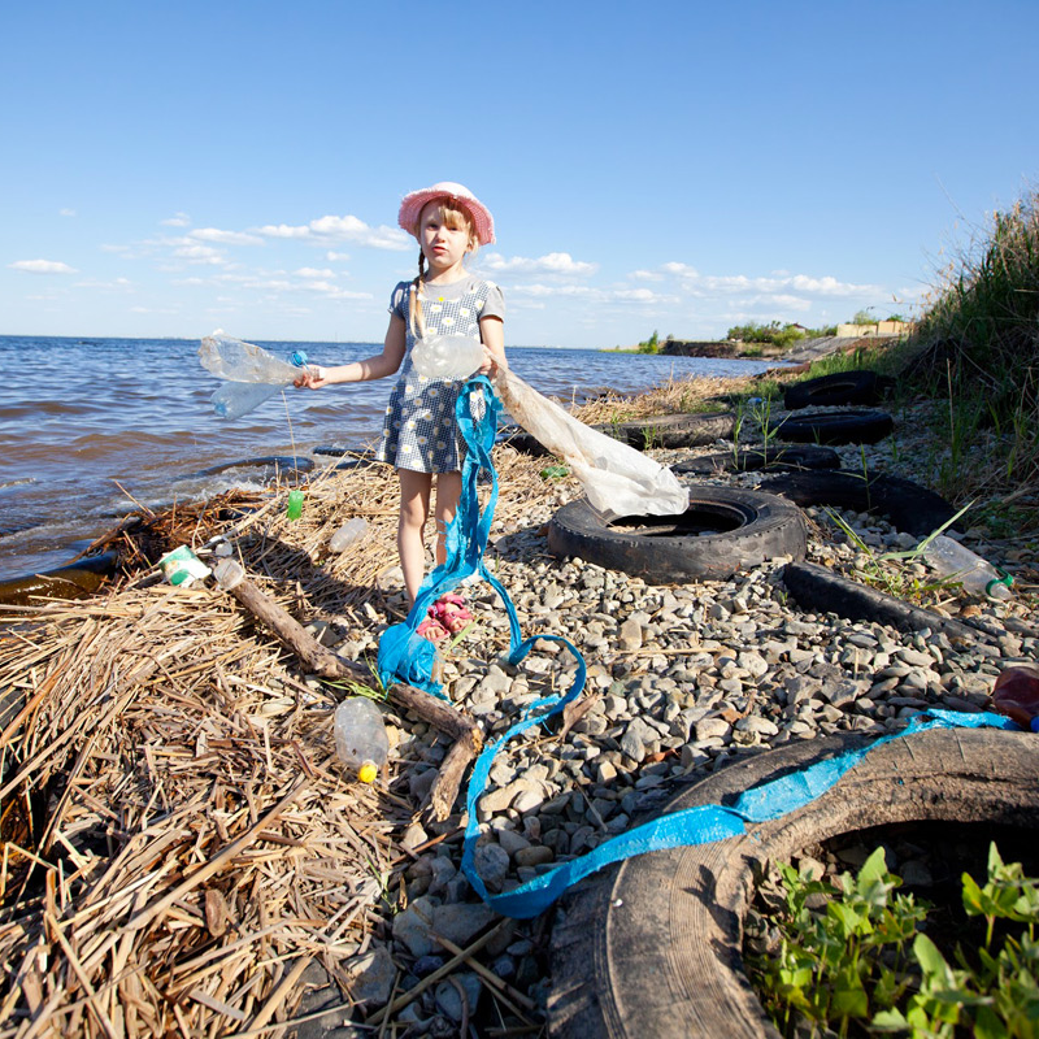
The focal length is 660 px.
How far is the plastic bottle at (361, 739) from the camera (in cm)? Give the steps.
Edge pixels: (356, 696), (366, 783)
Actual span ~ 30.2 cm
Apparent span = sqrt((366 - 356)**2 + (783 - 696)**2) = 88 px
Distance = focal length * actual span / apparent span = 660 * 30.2 / 88 = 226.5 cm
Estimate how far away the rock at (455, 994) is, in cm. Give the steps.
Edge pixels: (457, 972), (457, 1022)
Actual span ~ 11.4 cm
Apparent span = 1022 - 972 = 50 px
Distance = focal length * actual span / apparent span = 660 * 11.4 / 50 = 150.5 cm
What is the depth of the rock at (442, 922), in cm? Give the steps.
Edge pixels: (393, 934), (490, 908)
Actual span ~ 25.9 cm
Apparent span = sqrt((490 - 393)**2 + (934 - 908)**2) = 100 px
Distance = focal length * actual span / apparent span = 660 * 25.9 / 100 = 170.9 cm
